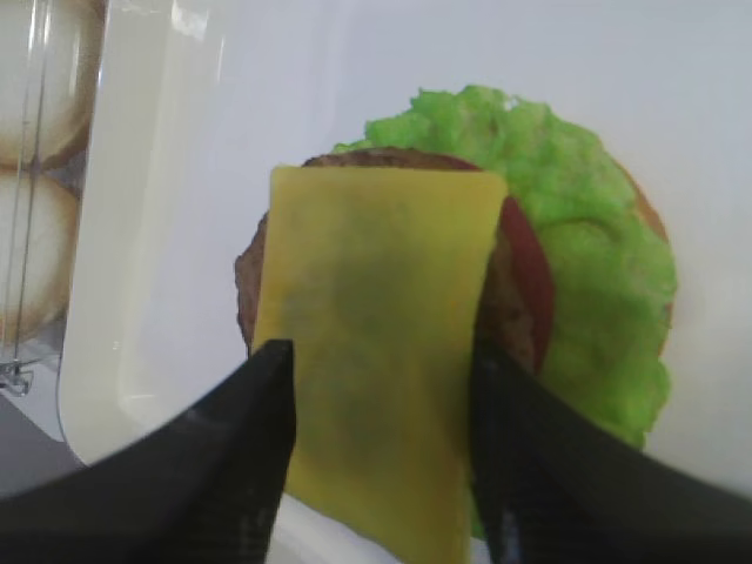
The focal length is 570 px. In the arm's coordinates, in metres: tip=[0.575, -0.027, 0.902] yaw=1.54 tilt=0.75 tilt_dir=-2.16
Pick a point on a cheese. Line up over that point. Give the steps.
Cheese: at (369, 353)
Spot straight below the gripper: (390, 378)
Gap right in the image: about -0.005 m
Gap up in the image: about 0.005 m
Image right, in the arm's axes = (cos(yaw), sin(yaw)) = (cos(1.54), sin(1.54)) = (0.031, 1.000)
Image up, in the arm's axes = (-sin(yaw), cos(yaw)) = (-1.000, 0.031)
Move = gap right * image right + gap up * image up = -0.005 * (0.031, 1.000) + 0.005 * (-1.000, 0.031) = (-0.005, -0.005) m
Target = tip + move = (0.575, -0.027) + (-0.005, -0.005) = (0.570, -0.032) m
Length of the move = sqrt((-0.005)^2 + (-0.005)^2) = 0.007 m
Lined up before the move (within 0.02 m)? 0.007 < 0.02, so yes
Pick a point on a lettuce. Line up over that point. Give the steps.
Lettuce: at (577, 282)
Spot straight below the gripper: (390, 378)
Gap right in the image: about 0.029 m
Gap up in the image: about 0.021 m
Image right, in the arm's axes = (cos(yaw), sin(yaw)) = (cos(1.54), sin(1.54)) = (0.031, 1.000)
Image up, in the arm's axes = (-sin(yaw), cos(yaw)) = (-1.000, 0.031)
Move = gap right * image right + gap up * image up = 0.029 * (0.031, 1.000) + 0.021 * (-1.000, 0.031) = (-0.020, 0.030) m
Target = tip + move = (0.575, -0.027) + (-0.020, 0.030) = (0.555, 0.003) m
Length of the move = sqrt((-0.020)^2 + 0.030^2) = 0.036 m
Lined up before the move (within 0.02 m)? 0.036 >= 0.02, so no
